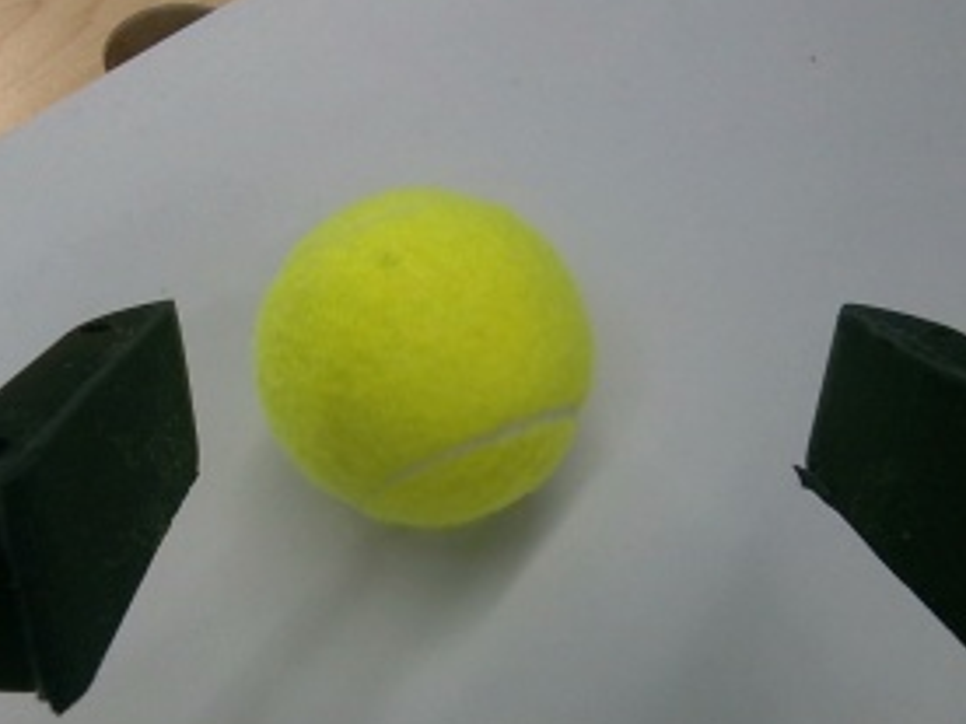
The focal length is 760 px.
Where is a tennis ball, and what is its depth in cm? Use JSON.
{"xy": [421, 355], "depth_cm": 12.5}
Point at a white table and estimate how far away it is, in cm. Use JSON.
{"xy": [834, 148], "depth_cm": 24.0}
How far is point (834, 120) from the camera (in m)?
0.246
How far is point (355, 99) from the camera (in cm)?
22.9
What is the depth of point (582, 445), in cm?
18.5
